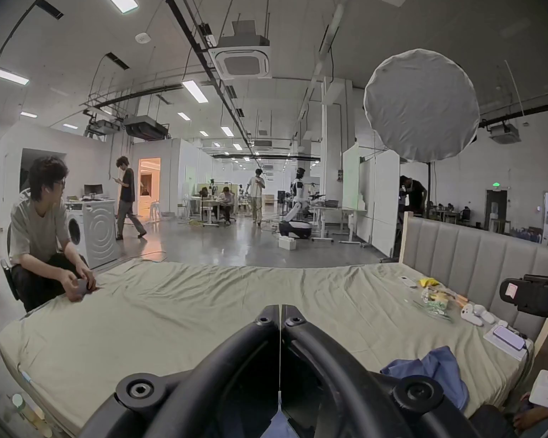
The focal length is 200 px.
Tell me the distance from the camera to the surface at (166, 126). about 6.68 m
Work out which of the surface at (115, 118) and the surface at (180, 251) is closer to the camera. the surface at (180, 251)
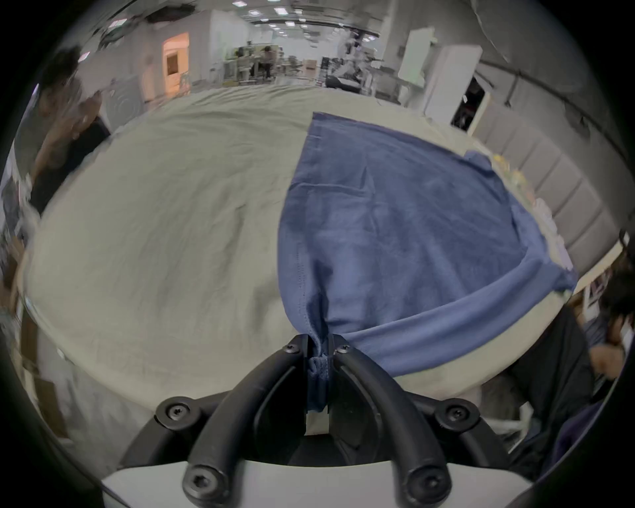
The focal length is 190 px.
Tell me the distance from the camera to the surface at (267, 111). about 0.33 m
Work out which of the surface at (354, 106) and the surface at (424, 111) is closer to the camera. the surface at (354, 106)
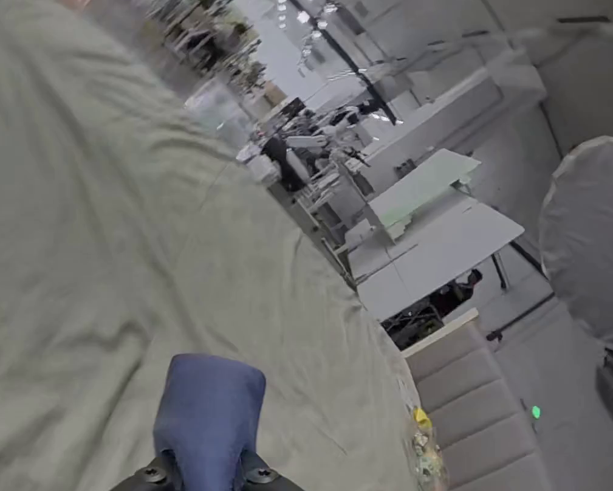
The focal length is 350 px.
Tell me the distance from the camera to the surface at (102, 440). about 0.18 m
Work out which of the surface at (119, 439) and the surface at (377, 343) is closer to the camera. the surface at (119, 439)
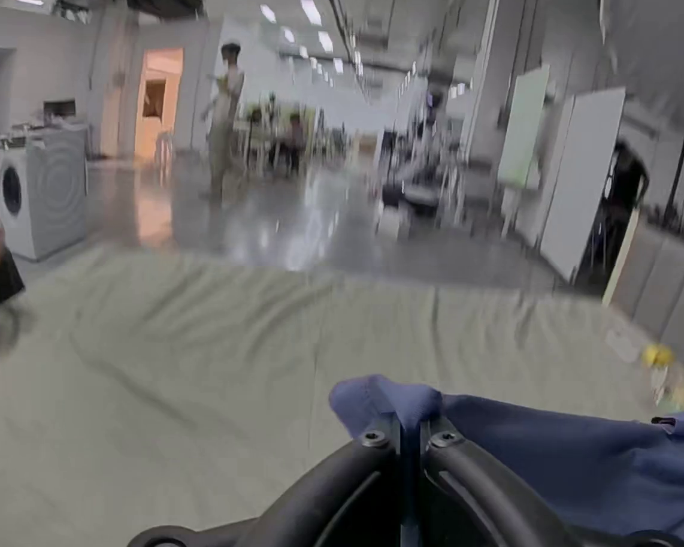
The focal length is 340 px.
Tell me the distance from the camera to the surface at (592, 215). about 2.27 m
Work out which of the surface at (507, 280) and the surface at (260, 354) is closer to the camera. the surface at (260, 354)
